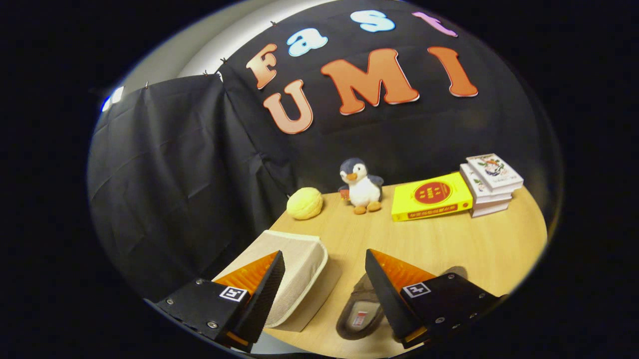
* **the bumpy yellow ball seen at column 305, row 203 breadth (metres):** 0.15
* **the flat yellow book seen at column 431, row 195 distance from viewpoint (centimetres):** 45
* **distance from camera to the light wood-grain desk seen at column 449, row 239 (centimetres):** 32
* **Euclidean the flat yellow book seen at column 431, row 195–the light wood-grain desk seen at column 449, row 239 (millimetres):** 180
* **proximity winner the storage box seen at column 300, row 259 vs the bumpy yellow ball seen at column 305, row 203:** storage box
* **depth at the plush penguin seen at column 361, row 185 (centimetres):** 59
